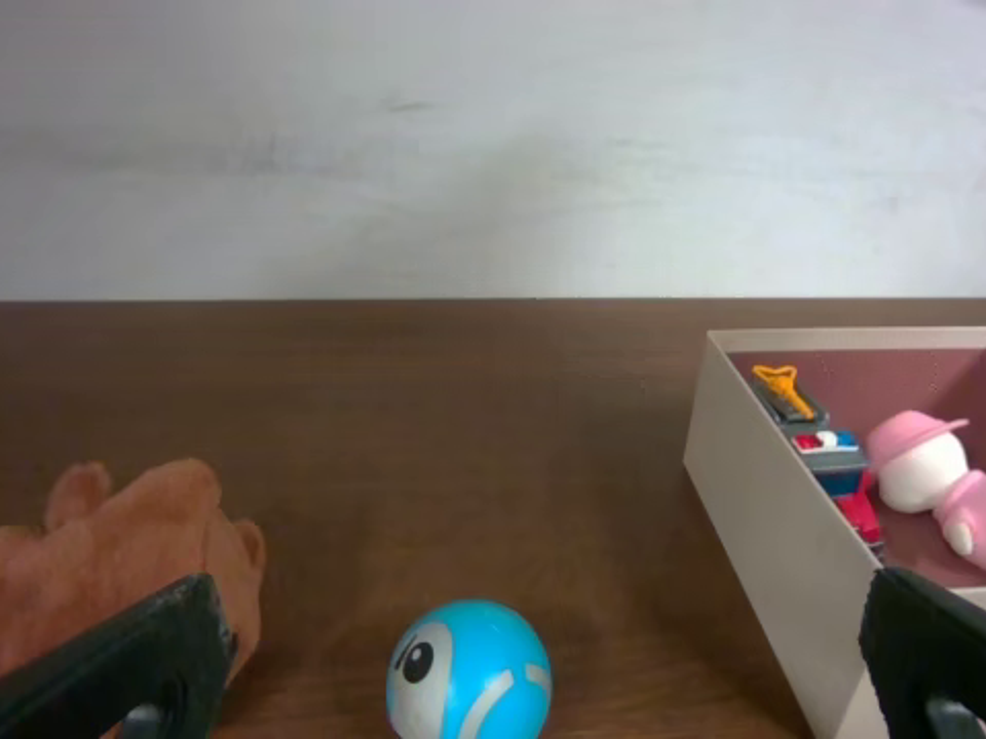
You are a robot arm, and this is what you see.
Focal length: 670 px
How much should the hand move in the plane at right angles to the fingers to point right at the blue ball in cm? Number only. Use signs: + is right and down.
(-2.6, +11.1)

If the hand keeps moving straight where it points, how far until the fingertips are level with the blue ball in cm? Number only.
8.4

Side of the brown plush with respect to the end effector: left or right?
left

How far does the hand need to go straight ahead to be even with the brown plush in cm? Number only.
9.6

